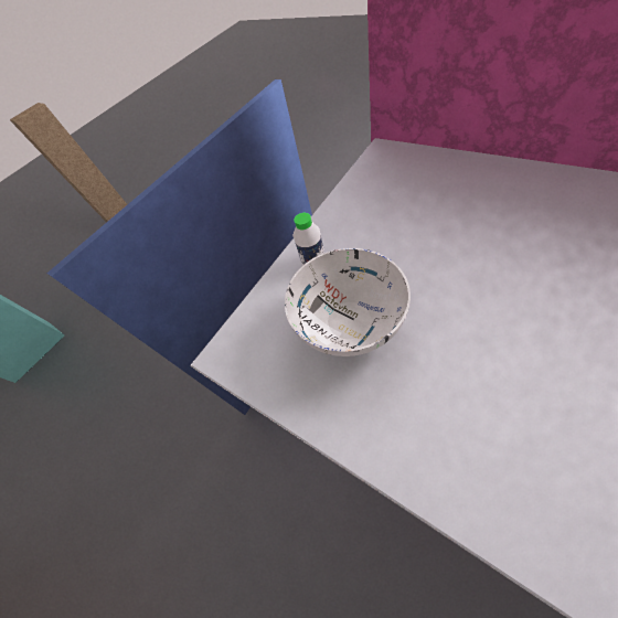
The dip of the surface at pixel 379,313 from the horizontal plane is 35°.
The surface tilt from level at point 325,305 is 35°.
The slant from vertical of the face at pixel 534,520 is 90°.
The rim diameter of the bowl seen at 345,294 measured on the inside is 18.8 cm.
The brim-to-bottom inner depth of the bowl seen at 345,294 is 7.8 cm.
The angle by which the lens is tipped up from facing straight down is 35°.
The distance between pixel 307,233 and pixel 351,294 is 13.5 cm.
